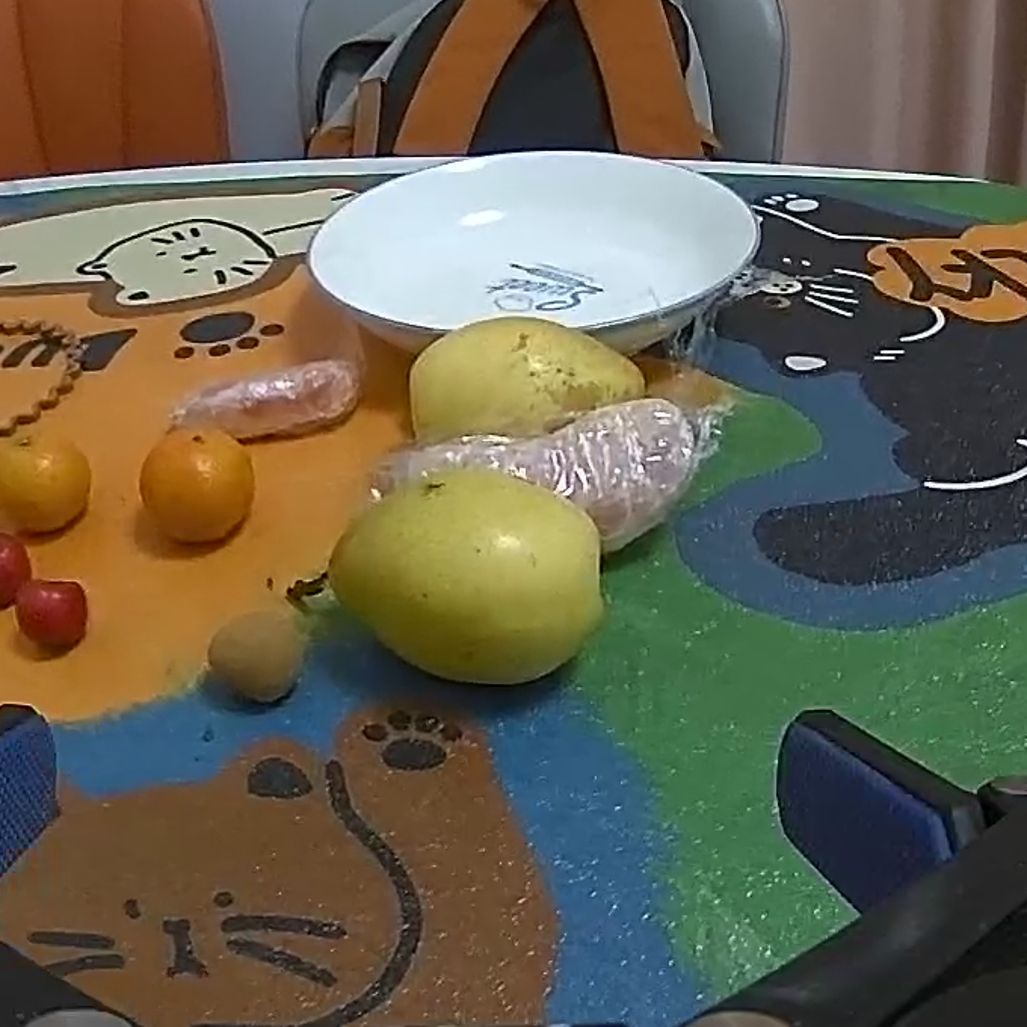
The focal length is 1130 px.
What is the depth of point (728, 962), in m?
0.243
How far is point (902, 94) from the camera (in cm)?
157.7
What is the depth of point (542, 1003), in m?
0.242
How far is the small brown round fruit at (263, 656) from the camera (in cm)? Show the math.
True size: about 3.0 cm
Endpoints: (206, 656), (302, 656)
Size in pixels = 302 - 206 = 96 px
Depth = focal length * true size / size in pixels = 1130 * 3.0 / 96 = 35.3 cm
